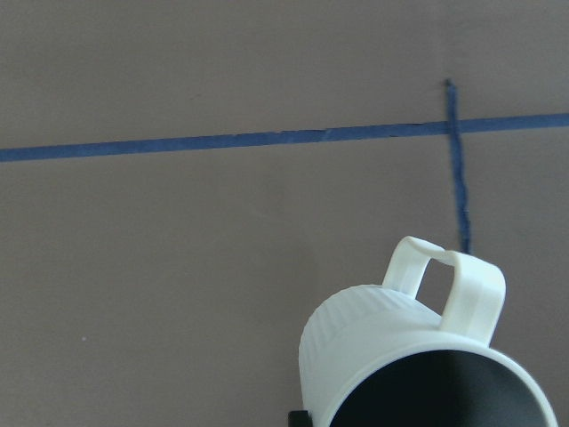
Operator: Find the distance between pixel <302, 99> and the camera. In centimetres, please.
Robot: It's about 31.1 centimetres away.
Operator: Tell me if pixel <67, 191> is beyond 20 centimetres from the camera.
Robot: yes
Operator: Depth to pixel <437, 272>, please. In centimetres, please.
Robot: 30.6 centimetres.
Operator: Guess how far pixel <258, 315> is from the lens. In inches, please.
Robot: About 12.0 inches.
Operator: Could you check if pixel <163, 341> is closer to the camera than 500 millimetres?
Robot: yes
